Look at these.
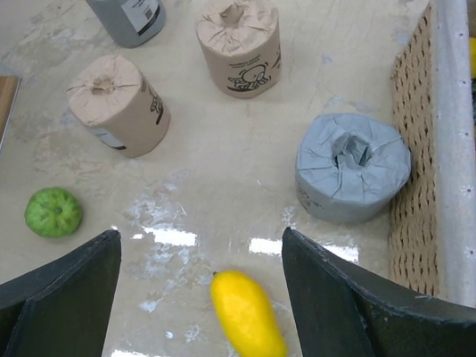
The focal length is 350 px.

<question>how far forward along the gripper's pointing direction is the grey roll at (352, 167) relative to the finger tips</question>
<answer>Approximately 166 mm.</answer>
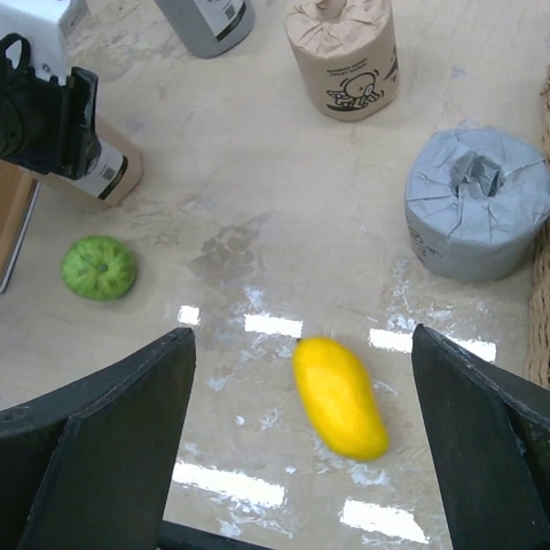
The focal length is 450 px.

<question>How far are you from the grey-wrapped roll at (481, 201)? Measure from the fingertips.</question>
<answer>About 243 mm straight-line.</answer>
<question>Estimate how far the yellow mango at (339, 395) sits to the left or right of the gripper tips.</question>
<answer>Roughly 30 mm right.</answer>
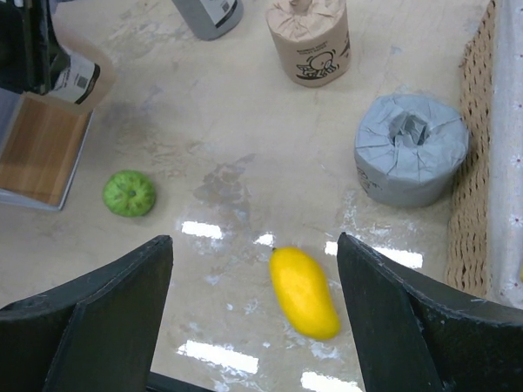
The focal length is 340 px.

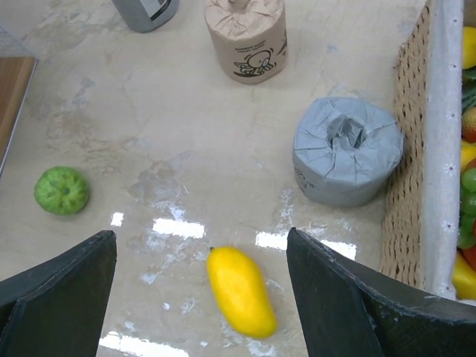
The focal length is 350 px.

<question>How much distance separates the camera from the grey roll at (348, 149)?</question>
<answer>I'd say 365 mm.</answer>
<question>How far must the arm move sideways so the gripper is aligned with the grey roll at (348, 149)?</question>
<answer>Approximately 153 mm right.</answer>
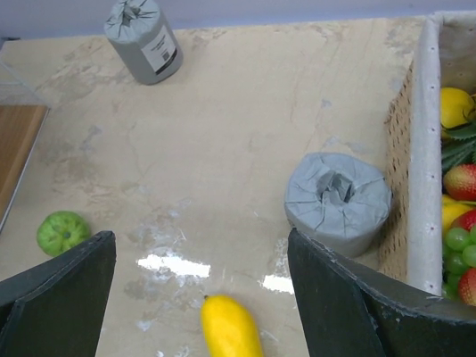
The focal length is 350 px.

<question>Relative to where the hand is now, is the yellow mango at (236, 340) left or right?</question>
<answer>My answer: right.</answer>
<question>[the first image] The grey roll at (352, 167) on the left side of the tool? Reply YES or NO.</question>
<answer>NO.</answer>
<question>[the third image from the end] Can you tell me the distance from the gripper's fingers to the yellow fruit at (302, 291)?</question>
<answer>Estimated at 270 mm.</answer>
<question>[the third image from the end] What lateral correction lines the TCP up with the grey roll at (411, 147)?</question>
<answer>That's 159 mm right.</answer>
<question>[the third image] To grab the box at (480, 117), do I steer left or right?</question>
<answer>I'm going with right.</answer>
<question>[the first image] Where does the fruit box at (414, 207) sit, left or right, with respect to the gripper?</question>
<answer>I'd say right.</answer>
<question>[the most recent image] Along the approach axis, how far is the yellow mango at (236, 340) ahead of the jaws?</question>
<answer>49 mm.</answer>
